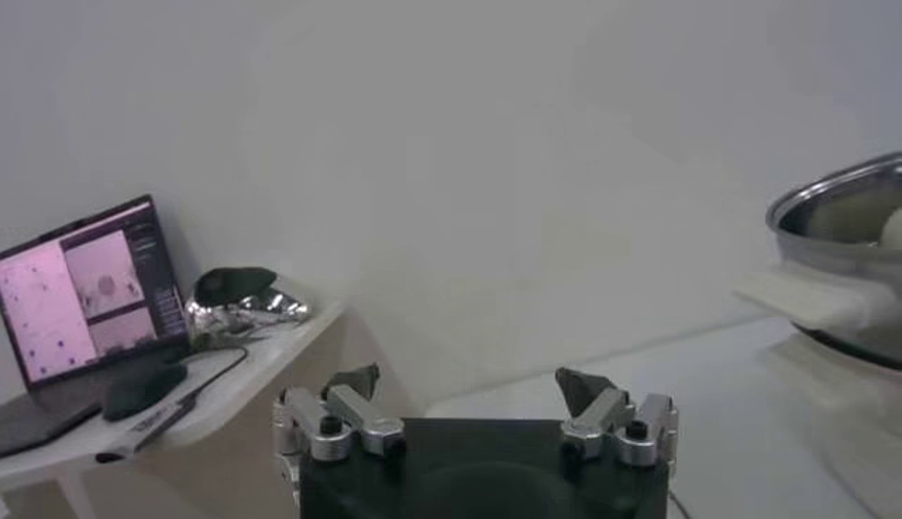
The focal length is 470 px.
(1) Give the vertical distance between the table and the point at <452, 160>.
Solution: 13.7 inches
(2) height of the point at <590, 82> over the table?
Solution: 15.0 inches
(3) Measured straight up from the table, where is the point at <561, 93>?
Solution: 15.0 inches
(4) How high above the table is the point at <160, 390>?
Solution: 8.9 inches
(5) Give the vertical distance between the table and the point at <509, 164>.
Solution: 12.4 inches
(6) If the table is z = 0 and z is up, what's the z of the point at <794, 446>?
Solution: 0.0 inches
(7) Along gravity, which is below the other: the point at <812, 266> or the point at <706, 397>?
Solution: the point at <706, 397>
